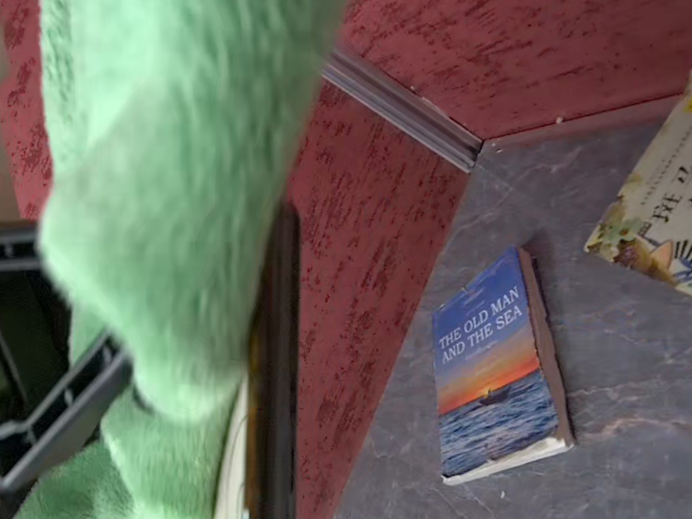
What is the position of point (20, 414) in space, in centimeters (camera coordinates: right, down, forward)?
(-8.4, 3.7, 11.2)

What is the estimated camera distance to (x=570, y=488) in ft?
1.49

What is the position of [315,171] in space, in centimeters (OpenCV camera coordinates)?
(-5.0, -11.3, 72.1)

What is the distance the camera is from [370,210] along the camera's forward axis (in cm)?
76.5

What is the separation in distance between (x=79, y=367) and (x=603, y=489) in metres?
0.45

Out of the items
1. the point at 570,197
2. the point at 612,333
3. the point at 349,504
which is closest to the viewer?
the point at 612,333

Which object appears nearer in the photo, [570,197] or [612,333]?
[612,333]

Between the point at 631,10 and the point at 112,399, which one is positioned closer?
the point at 112,399

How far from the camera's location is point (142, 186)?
0.165ft

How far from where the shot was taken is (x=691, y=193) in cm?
49.1

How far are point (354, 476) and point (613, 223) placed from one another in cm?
42.2

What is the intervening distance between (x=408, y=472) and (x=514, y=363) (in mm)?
186

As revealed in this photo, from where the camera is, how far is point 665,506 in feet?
1.31

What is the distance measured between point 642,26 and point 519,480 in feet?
1.30

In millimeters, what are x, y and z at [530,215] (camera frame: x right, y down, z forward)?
(206, -43, 637)

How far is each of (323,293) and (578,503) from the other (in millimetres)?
399

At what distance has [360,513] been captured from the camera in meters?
0.65

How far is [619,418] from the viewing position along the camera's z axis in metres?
0.45

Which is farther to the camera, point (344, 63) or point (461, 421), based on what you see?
point (344, 63)

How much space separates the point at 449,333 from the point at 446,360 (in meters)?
0.03

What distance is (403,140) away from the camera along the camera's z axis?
2.575ft

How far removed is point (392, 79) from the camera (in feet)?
2.42

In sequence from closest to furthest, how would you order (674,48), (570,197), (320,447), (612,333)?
(612,333) < (674,48) < (570,197) < (320,447)
